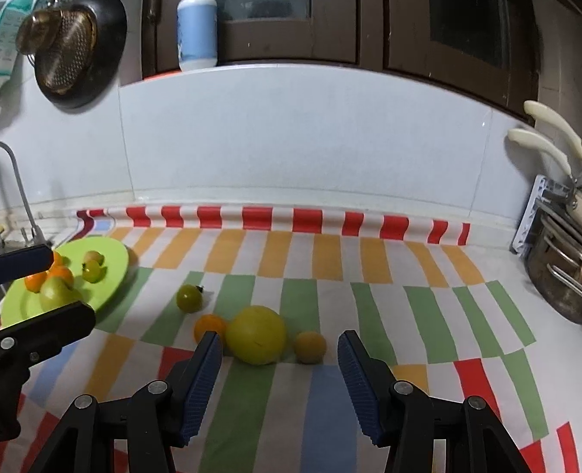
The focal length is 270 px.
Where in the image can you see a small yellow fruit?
[310,345]

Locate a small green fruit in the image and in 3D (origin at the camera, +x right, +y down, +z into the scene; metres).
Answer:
(189, 297), at (-0.101, 0.060, 0.247)

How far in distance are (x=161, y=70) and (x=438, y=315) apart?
1.812ft

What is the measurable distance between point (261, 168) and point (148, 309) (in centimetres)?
24.8

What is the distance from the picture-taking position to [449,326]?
0.798 feet

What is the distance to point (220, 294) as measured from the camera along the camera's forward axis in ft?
0.913

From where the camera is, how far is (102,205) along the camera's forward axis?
1.320ft

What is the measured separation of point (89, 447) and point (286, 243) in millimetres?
346

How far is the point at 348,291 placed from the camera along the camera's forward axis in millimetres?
291

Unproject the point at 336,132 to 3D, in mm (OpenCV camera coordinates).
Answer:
(63, -147, 350)

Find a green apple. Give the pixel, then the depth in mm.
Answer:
[53,294], 195 mm

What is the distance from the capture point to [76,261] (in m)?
0.310

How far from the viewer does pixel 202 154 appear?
1.225 feet

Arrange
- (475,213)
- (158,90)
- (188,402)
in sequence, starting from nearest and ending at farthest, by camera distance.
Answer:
1. (188,402)
2. (158,90)
3. (475,213)

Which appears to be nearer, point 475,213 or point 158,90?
point 158,90

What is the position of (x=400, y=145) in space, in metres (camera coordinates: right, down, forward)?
(0.159, -0.136, 0.351)

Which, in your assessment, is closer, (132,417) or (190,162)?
(132,417)

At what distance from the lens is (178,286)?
0.286 meters

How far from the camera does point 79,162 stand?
0.371 meters

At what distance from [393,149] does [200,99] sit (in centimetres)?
28.3

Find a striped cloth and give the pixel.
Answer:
(320, 266)

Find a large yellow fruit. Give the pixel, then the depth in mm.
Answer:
(258,334), 190 mm
